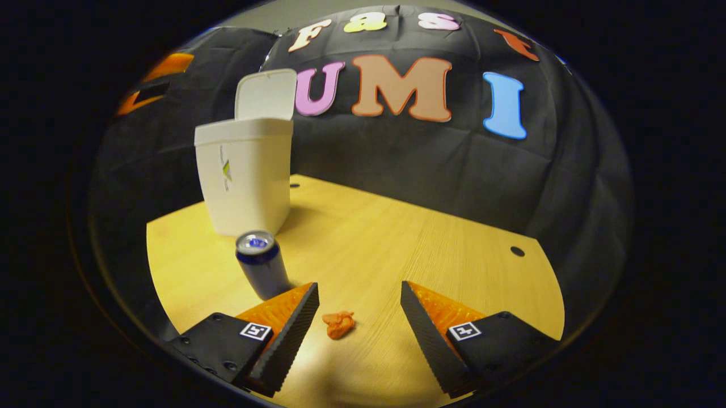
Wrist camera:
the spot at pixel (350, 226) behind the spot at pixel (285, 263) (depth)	145 mm.
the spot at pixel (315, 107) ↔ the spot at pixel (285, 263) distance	701 mm.
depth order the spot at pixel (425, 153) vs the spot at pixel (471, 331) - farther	The spot at pixel (425, 153).
